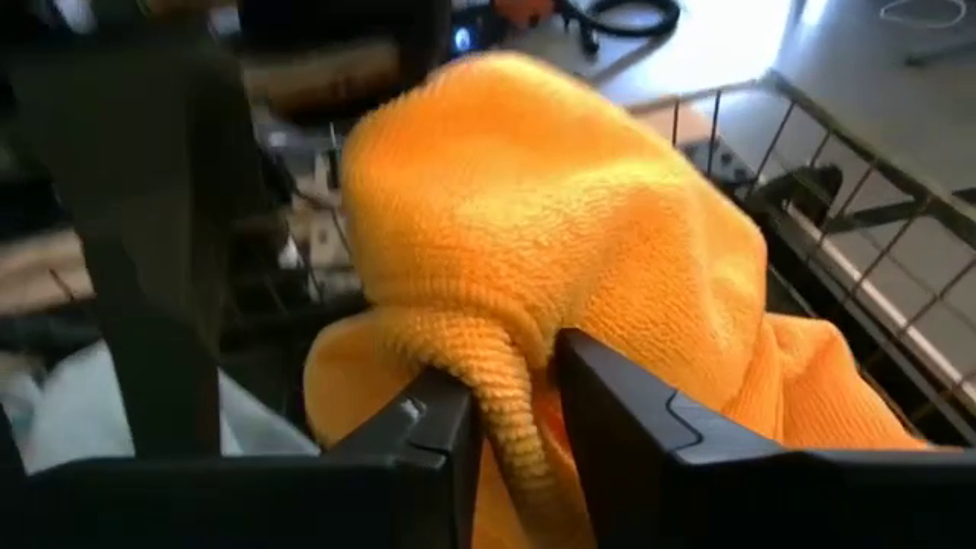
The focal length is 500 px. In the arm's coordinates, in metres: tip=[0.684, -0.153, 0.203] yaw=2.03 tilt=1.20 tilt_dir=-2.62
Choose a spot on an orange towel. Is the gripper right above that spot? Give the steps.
Orange towel: pixel (511, 435)
Where the gripper would land: (534, 359)
Error right in the picture ~ -0.006 m
Error up in the picture ~ -0.023 m
Picture right, in the arm's axes = (cos(yaw), sin(yaw)) = (cos(2.03), sin(2.03)) = (-0.443, 0.896)
Picture up, in the arm's axes = (-sin(yaw), cos(yaw)) = (-0.896, -0.443)
Move = error right * picture right + error up * picture up = -0.006 * (-0.443, 0.896) + (-0.023) * (-0.896, -0.443) = (0.023, 0.005) m
Goal = tip + move = (0.684, -0.153) + (0.023, 0.005) = (0.707, -0.148) m
Length of the move = sqrt(0.023**2 + 0.005**2) = 0.024 m
Lined up (within 0.02 m)? 0.024 >= 0.02, so no
